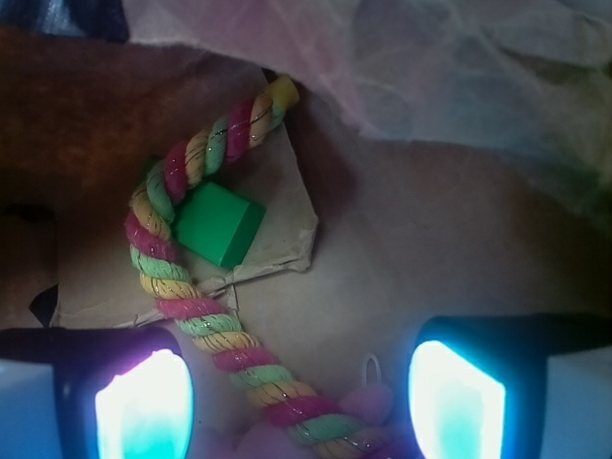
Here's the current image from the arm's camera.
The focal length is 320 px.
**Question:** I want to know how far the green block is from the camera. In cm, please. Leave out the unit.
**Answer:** 12.4

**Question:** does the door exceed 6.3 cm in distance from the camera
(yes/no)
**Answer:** No door visible

